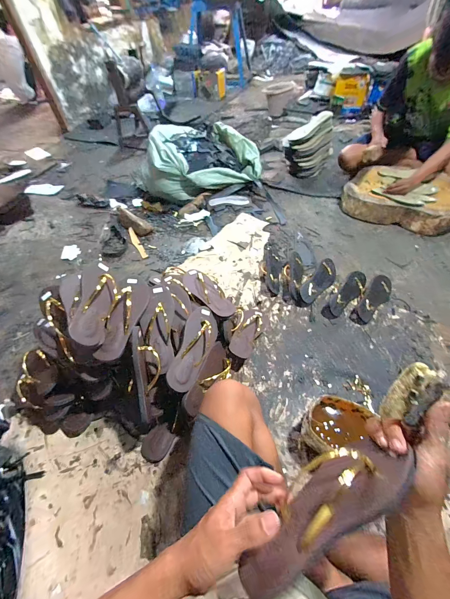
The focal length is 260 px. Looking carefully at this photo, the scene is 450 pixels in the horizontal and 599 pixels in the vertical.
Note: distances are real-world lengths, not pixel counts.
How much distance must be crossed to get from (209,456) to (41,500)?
43.8 cm

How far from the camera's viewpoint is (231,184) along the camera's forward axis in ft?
4.706

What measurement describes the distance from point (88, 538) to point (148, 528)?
0.135m

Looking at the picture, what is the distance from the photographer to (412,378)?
0.987 ft

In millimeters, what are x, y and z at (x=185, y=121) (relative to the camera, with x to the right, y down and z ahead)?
(-359, -1625, 2341)

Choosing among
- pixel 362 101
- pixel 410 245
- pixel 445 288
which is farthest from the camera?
pixel 362 101

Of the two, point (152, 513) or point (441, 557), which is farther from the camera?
point (152, 513)

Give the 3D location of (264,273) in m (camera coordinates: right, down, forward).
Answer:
(0.161, -0.106, 1.037)

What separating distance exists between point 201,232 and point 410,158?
1.237 metres

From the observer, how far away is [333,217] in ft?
4.182

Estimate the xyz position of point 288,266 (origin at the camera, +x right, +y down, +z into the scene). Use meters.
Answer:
(0.248, -0.131, 1.004)

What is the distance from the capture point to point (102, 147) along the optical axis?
212.8cm

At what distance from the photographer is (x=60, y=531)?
1.827 feet

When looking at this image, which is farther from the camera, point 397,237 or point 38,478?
point 397,237

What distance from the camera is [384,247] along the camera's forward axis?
1113 mm

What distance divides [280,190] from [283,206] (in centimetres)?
13.2

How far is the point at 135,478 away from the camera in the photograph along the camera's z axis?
637mm

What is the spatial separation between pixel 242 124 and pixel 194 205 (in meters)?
1.360

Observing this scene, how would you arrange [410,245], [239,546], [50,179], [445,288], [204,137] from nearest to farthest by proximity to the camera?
[239,546] < [445,288] < [410,245] < [204,137] < [50,179]

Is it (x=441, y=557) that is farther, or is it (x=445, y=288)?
(x=445, y=288)

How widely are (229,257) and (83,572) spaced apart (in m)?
1.013

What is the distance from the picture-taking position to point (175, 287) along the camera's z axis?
31.62 inches

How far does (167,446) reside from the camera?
0.667m
